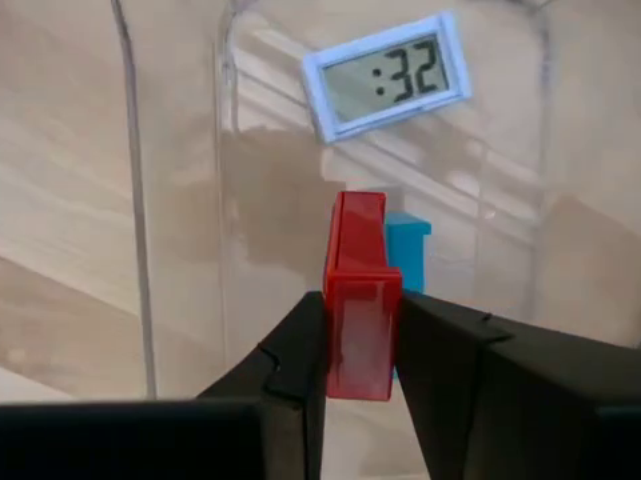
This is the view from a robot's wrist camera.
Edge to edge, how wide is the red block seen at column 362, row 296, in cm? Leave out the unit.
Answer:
1.7
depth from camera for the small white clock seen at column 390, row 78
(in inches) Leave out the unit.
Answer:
6.9
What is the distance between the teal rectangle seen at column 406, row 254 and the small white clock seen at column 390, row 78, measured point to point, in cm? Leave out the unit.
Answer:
7.1
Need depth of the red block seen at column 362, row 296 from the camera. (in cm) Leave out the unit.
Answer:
9.3
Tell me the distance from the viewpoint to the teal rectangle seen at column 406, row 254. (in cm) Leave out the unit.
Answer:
16.6
